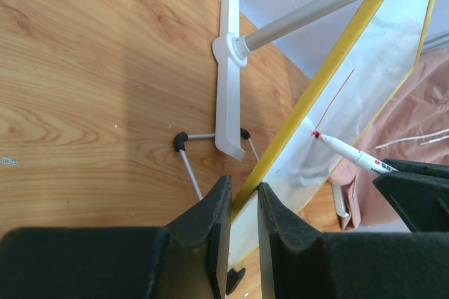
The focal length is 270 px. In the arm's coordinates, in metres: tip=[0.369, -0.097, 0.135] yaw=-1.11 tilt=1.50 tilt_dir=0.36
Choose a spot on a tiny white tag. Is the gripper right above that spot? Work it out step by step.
Tiny white tag: at (10, 161)
Spot straight below the gripper: (244, 185)
Error right in the picture ≈ -0.082 m
Error up in the picture ≈ 0.017 m
Picture right, in the arm's axes = (cos(yaw), sin(yaw)) = (cos(-1.11), sin(-1.11)) = (0.445, -0.896)
Picture up, in the arm's axes = (-sin(yaw), cos(yaw)) = (0.896, 0.445)
Move = error right * picture right + error up * picture up = -0.082 * (0.445, -0.896) + 0.017 * (0.896, 0.445) = (-0.021, 0.081) m
Target = tip + move = (0.369, -0.097) + (-0.021, 0.081) = (0.348, -0.016) m
Length of the move = sqrt((-0.021)^2 + 0.081^2) = 0.084 m
Lined up (within 0.02 m)? 0.084 >= 0.02, so no
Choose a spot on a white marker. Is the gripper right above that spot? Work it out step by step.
White marker: at (363, 160)
Spot straight below the gripper: (244, 185)
Error right in the picture ≈ 0.051 m
Error up in the picture ≈ 0.024 m
Picture right, in the arm's axes = (cos(yaw), sin(yaw)) = (cos(-1.11), sin(-1.11)) = (0.445, -0.896)
Picture up, in the arm's axes = (-sin(yaw), cos(yaw)) = (0.896, 0.445)
Move = error right * picture right + error up * picture up = 0.051 * (0.445, -0.896) + 0.024 * (0.896, 0.445) = (0.044, -0.035) m
Target = tip + move = (0.369, -0.097) + (0.044, -0.035) = (0.413, -0.132) m
Length of the move = sqrt(0.044^2 + (-0.035)^2) = 0.056 m
Lined up (within 0.02 m)? 0.056 >= 0.02, so no
